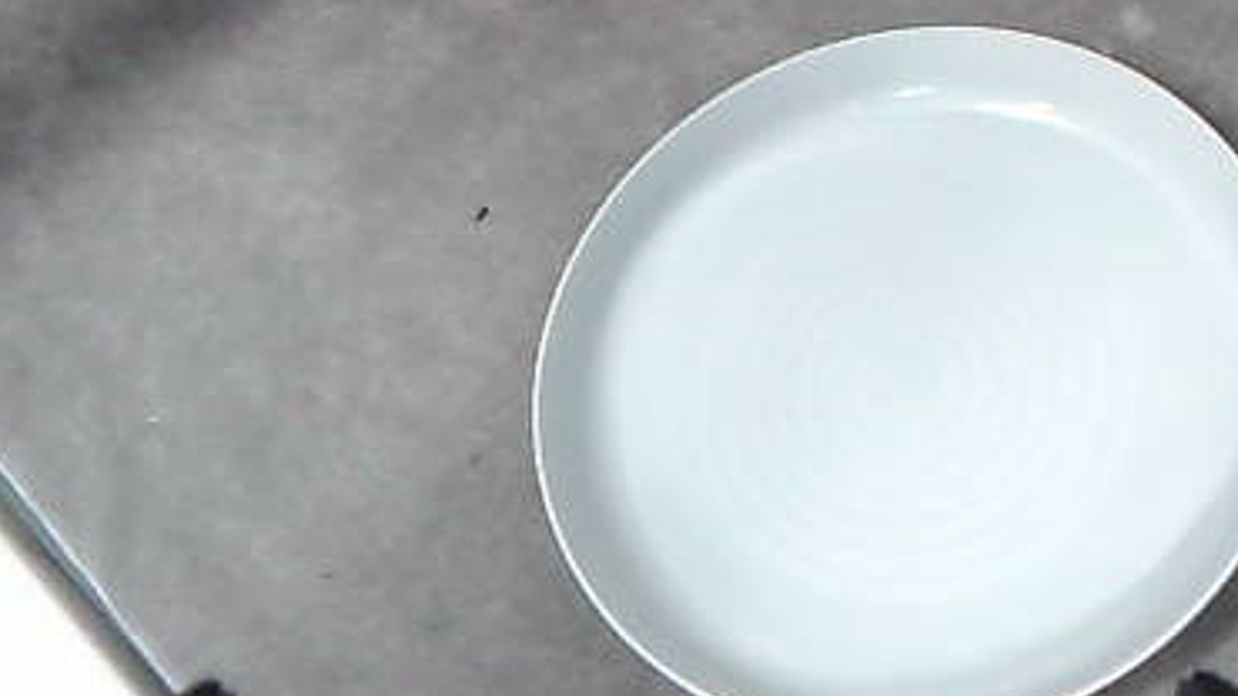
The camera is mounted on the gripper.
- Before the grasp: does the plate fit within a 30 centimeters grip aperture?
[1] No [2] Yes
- [2] Yes
